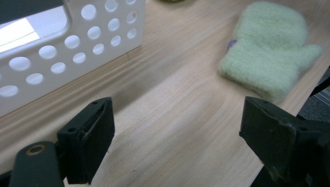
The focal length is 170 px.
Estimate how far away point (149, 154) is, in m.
0.112
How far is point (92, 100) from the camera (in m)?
0.127
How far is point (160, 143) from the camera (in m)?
0.117
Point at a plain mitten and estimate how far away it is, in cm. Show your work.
Position in the image: (268, 50)
Edges: (234, 30), (307, 69)
Apparent size = sqrt((307 - 234)**2 + (69 - 30)**2) = 83 px
Real size ~ 7.9 cm
Depth = focal length * real size / apparent size = 170 * 7.9 / 83 = 16.2 cm
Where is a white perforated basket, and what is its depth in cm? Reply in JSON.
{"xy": [70, 47], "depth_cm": 10.6}
